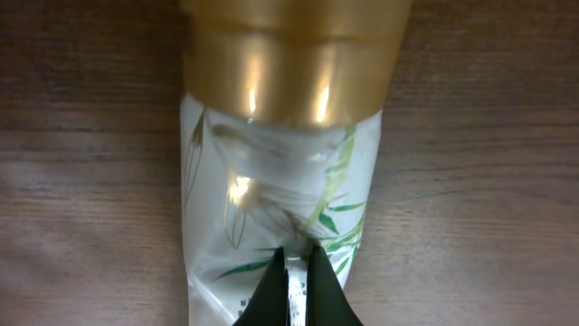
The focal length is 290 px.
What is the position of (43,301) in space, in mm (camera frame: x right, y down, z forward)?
(-115, 64, 135)

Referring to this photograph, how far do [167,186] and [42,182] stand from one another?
46 millimetres

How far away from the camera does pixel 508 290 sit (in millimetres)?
150

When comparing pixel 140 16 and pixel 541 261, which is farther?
pixel 541 261

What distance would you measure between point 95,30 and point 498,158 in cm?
14.9

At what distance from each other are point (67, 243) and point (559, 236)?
219 mm

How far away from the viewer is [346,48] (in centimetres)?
8.4

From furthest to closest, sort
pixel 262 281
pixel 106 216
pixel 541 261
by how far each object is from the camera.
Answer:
pixel 541 261
pixel 106 216
pixel 262 281

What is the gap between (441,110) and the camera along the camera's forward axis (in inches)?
4.15

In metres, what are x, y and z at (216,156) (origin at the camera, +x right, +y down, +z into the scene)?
(-0.024, -0.002, 0.096)

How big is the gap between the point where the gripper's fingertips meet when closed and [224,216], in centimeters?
2.7

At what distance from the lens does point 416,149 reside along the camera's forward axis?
112 mm

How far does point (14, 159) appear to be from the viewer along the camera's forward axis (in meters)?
0.104

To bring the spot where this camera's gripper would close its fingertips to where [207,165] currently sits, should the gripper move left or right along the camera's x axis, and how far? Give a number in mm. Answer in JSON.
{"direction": "left", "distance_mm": 27}

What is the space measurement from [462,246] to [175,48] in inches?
5.69

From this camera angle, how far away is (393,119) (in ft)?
0.348

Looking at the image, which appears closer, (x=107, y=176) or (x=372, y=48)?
(x=372, y=48)

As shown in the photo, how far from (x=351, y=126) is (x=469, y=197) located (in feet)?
0.222

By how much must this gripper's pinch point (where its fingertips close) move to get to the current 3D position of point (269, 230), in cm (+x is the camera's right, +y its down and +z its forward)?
(-0.6, -1.1, 0.6)

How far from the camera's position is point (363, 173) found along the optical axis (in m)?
0.106

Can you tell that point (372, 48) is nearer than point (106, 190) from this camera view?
Yes

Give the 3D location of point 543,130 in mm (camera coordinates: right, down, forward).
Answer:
(97, -13, 111)

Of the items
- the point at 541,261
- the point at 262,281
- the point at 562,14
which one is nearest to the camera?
the point at 262,281

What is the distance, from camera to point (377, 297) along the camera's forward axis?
14.7 centimetres

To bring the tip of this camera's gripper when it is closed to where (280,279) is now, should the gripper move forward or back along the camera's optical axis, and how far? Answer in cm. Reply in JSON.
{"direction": "back", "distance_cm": 2.1}

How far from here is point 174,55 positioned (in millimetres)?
93
